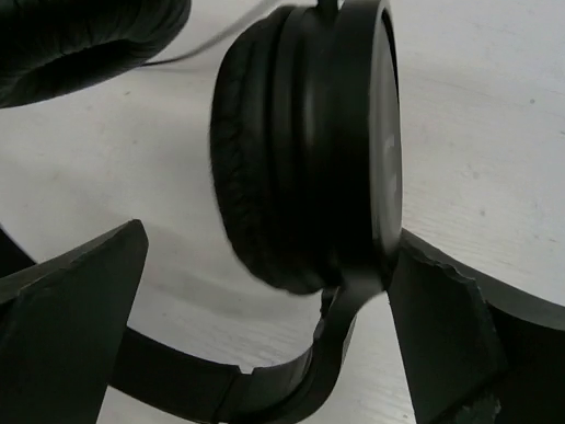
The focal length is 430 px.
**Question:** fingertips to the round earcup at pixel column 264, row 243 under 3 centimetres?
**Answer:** nope

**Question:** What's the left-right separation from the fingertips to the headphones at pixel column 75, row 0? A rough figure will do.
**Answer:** About 0.04 metres left.

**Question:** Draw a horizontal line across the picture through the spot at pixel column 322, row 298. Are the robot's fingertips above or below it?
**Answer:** The robot's fingertips appear above the spot at pixel column 322, row 298 in the picture.

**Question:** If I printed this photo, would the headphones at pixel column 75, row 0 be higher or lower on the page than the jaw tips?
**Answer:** The headphones at pixel column 75, row 0 is higher in the photo.

